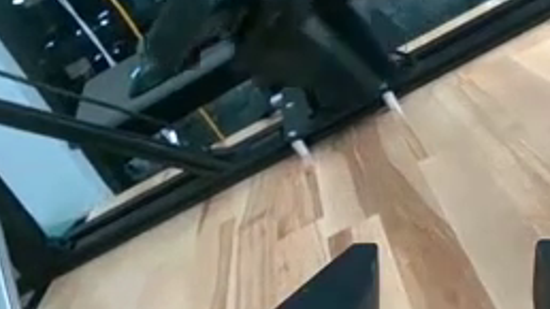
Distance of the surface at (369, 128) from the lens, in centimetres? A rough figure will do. 71 cm
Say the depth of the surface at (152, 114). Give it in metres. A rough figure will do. 1.18 m
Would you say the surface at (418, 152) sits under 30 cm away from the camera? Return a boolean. false
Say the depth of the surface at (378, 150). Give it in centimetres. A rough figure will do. 65 cm
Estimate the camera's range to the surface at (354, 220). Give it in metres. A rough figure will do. 0.55 m
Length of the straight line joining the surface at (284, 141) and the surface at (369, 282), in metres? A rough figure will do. 0.68 m
